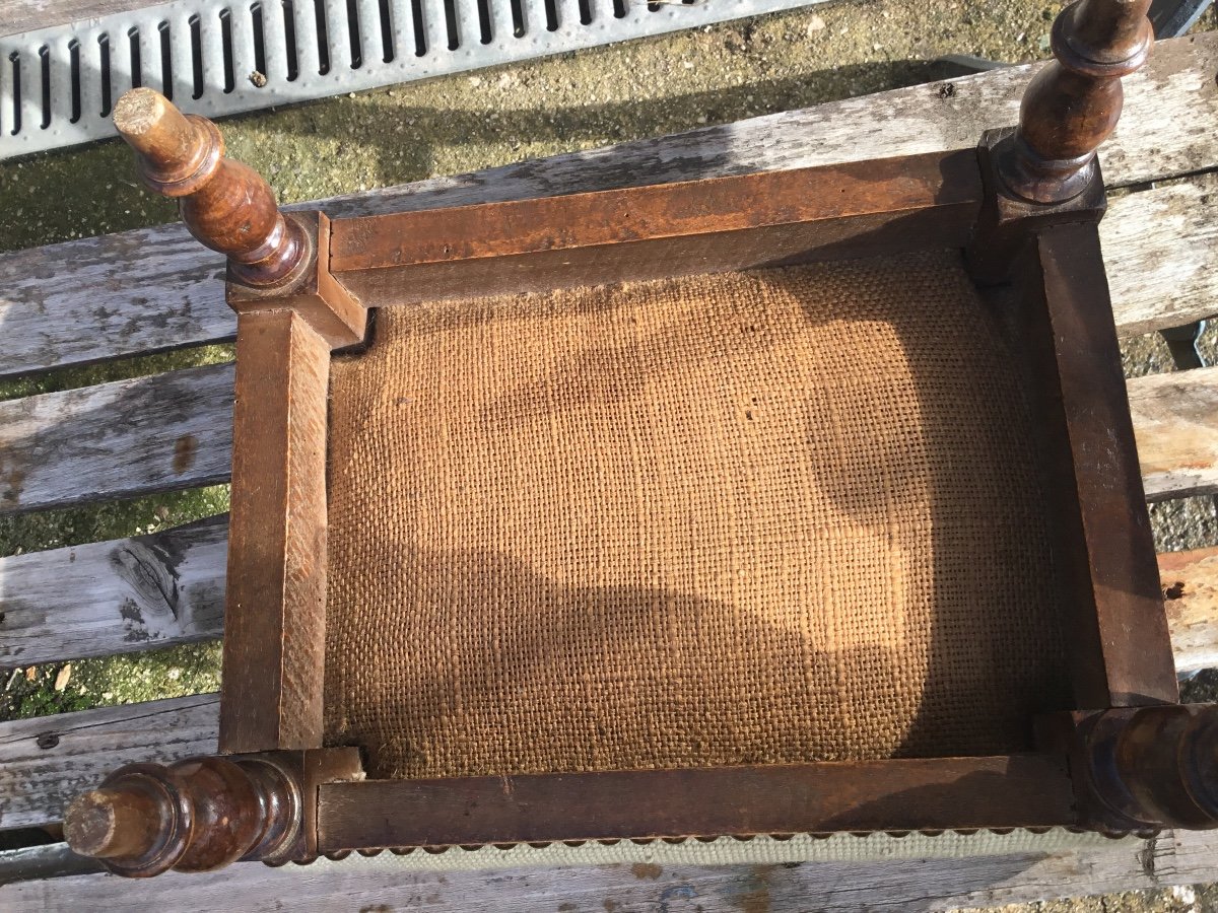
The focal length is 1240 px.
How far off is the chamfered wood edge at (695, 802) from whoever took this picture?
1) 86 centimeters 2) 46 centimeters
2) 46 centimeters
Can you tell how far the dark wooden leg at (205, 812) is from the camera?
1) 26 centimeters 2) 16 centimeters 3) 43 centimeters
3) 43 centimeters
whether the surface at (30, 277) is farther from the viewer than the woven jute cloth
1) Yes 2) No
1) Yes
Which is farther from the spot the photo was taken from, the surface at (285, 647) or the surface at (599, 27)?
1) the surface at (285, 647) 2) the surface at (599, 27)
2) the surface at (599, 27)
